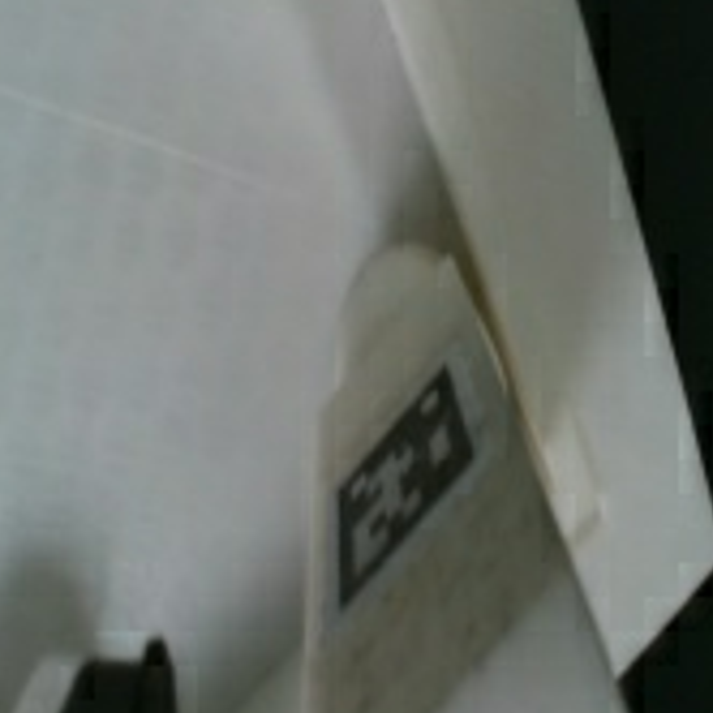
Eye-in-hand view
| pixel (165,543) z-depth (cm) | 15.4 |
| d(the leg seen at (423,478), pixel (62,96)) (cm) | 8.8 |
| pixel (62,96) distance from viewpoint (cm) | 13.6 |
| camera depth of the leg seen at (423,478) (cm) | 9.1 |
